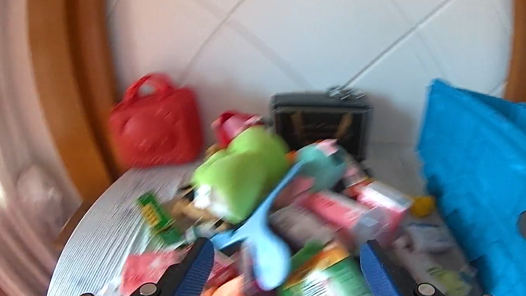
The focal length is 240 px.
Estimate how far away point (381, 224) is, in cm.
38.9
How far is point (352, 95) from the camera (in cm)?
64.9
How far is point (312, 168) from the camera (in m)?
0.464
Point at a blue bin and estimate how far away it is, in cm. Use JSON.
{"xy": [482, 170], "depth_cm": 29.5}
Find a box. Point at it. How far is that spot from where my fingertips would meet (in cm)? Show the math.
Where the fingertips would meet: at (284, 240), depth ~ 13.1 cm
Box: at (306, 118), depth ~ 62.6 cm
Ahead = object depth - fingertip depth = 62.6 - 13.1 = 49.5 cm
Right of the fingertips ~ 5.7 cm
Down from the fingertips ~ -19.6 cm
Straight-line distance = sqrt(ahead**2 + right**2 + down**2) = sqrt(49.5**2 + 5.7**2 + (-19.6)**2) = 53.5 cm
